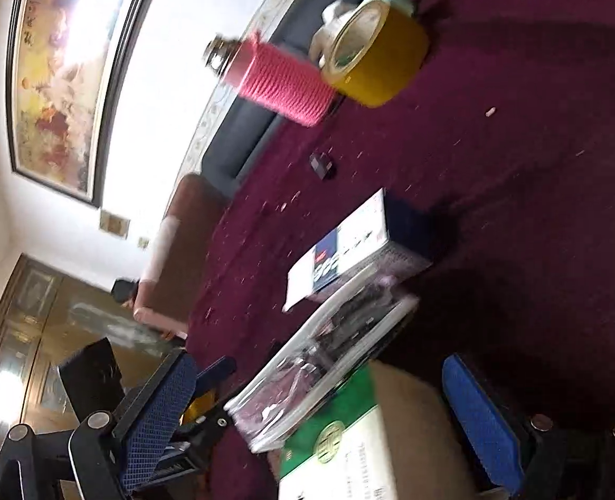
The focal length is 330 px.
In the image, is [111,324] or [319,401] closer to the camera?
[319,401]

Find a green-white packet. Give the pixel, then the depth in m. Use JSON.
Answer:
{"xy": [349, 489], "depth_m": 0.083}

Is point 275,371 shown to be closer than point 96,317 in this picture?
Yes

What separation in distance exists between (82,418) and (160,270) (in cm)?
154.5

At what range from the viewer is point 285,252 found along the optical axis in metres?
0.363

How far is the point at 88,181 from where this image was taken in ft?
6.818

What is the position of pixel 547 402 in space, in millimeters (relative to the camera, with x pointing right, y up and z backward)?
(86, -54, -83)

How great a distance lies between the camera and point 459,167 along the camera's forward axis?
0.555ft

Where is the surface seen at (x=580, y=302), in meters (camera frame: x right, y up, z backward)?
(0.100, -0.018, -0.086)

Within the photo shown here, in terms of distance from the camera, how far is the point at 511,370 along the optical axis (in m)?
0.103

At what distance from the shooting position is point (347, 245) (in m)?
0.182

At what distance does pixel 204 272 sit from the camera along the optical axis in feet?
2.693

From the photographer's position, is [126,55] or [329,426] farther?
[126,55]

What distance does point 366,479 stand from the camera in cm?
8.1

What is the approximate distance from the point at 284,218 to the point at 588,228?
1.118 feet

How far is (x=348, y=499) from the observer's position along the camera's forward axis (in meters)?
0.081

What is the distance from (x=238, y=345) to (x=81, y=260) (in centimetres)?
344.0

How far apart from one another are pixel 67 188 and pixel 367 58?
2806 mm
